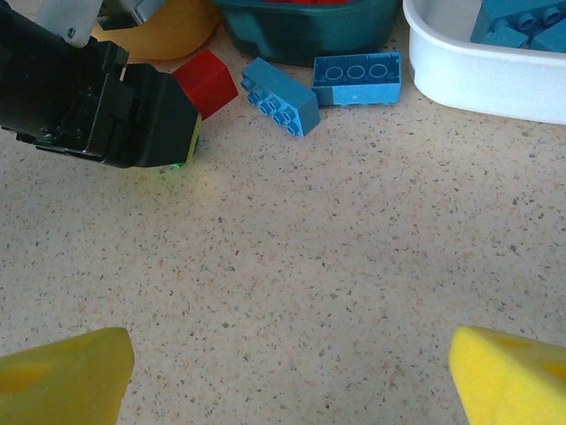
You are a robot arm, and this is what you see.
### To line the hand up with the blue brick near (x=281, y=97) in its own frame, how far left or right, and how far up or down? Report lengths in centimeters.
0.4 to the left; 3.9 up

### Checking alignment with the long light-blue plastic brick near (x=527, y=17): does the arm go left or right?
right

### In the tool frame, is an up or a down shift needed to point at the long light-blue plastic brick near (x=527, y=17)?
up

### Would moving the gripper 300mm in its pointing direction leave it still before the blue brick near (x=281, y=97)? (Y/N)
N.

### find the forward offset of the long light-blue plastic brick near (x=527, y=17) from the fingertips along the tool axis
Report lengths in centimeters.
20.2

